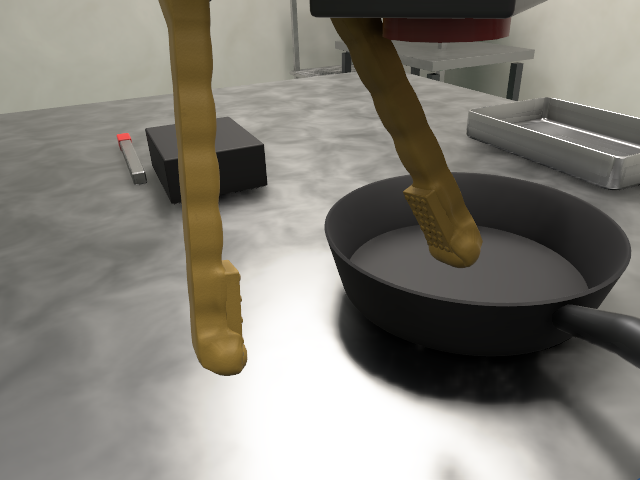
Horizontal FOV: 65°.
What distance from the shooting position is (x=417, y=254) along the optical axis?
38.1cm

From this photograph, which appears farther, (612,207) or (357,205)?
(612,207)

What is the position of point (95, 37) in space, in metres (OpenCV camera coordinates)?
(-1.270, -1.146, 2.863)

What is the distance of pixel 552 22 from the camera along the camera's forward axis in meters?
2.399

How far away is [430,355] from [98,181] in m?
0.429

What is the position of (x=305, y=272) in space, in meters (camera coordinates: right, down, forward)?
(-0.011, 0.024, 0.373)

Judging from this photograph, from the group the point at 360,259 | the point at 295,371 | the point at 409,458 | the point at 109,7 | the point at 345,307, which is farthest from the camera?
the point at 109,7

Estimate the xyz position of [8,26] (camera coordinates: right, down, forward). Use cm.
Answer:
(-164.7, -112.9, 267.7)

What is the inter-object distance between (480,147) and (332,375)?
431 mm

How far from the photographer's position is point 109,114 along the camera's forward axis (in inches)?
32.91

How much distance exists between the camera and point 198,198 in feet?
0.568

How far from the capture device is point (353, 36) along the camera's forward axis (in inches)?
7.28

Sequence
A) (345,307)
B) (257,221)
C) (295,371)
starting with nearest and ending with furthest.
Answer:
(295,371) < (345,307) < (257,221)

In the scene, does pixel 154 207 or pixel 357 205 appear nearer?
pixel 357 205

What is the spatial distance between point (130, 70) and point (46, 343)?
3.056 meters

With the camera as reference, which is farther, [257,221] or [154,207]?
[154,207]

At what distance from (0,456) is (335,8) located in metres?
0.246

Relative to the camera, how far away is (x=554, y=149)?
1.738ft

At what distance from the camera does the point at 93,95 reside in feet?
9.777

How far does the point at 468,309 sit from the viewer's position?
25.8 cm

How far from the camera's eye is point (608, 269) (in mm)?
313

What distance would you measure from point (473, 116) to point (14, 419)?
1.855 feet

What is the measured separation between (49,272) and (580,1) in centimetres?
254.6
